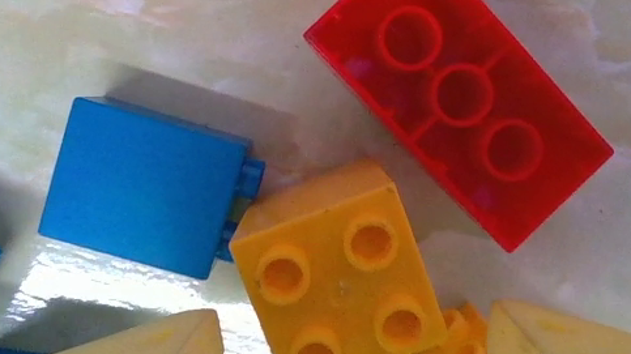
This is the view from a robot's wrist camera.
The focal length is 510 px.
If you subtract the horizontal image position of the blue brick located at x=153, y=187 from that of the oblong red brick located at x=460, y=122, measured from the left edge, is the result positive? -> yes
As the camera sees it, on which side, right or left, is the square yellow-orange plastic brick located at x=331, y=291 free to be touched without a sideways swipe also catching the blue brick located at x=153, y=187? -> right
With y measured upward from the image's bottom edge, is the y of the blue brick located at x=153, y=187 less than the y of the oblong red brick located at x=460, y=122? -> yes
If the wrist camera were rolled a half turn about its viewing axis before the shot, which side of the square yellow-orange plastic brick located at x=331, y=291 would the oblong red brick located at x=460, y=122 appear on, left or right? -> left
